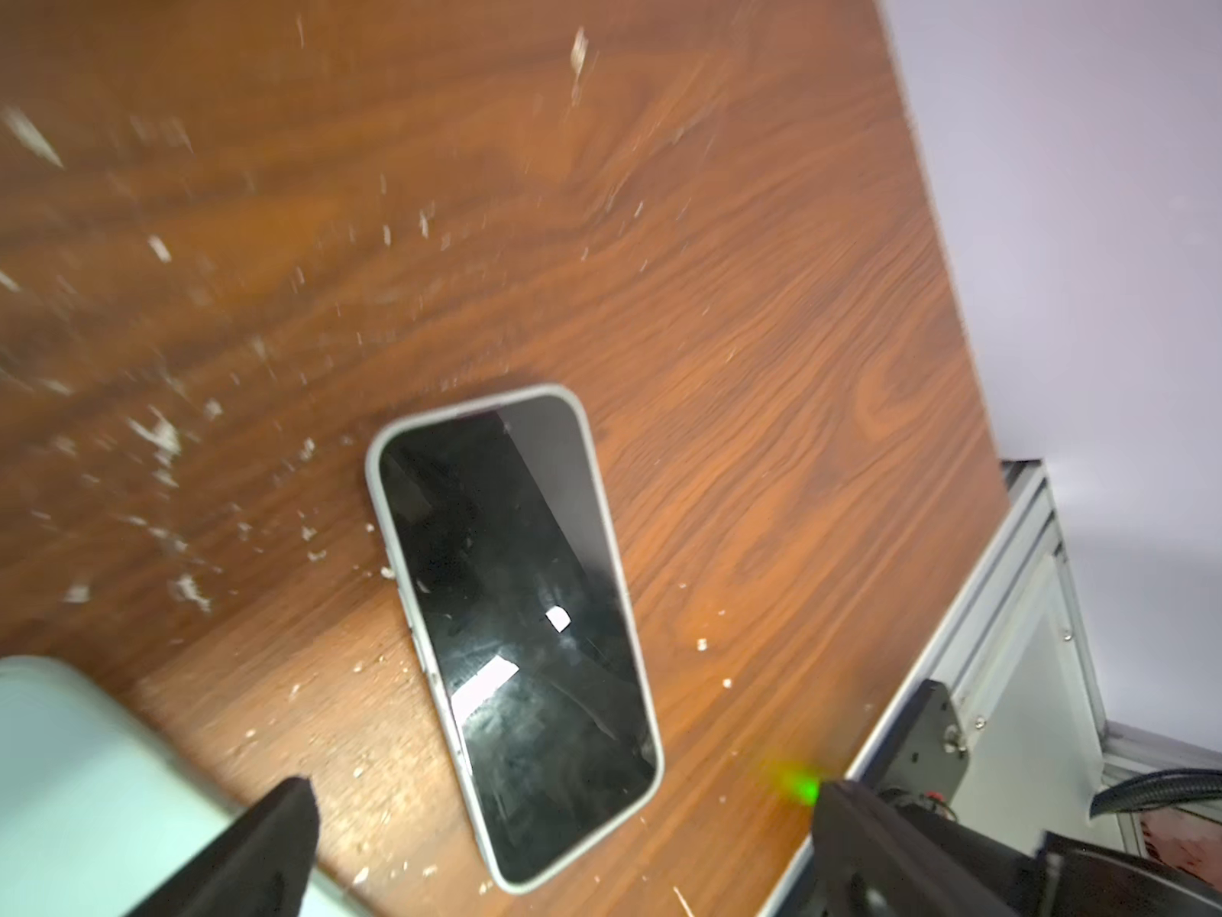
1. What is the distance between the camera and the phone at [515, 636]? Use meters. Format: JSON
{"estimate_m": 0.178}
